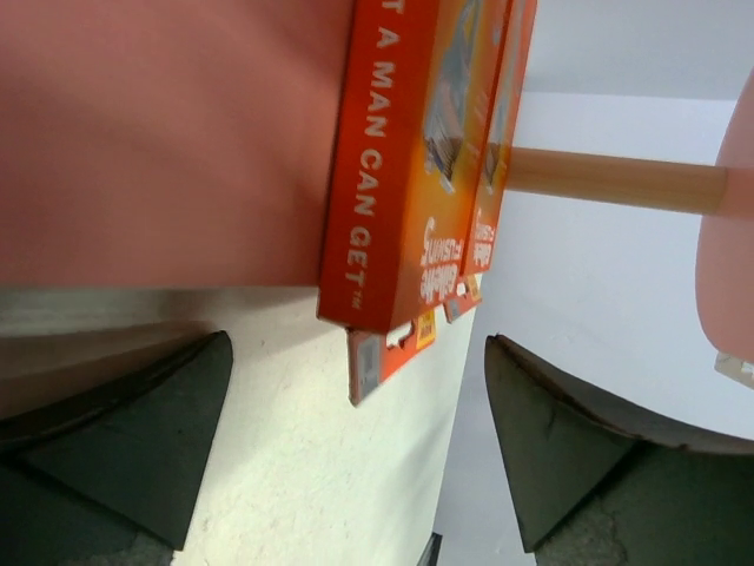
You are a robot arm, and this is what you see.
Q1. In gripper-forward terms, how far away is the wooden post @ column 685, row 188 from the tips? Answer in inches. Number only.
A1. 5.5

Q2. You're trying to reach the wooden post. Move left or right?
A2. right

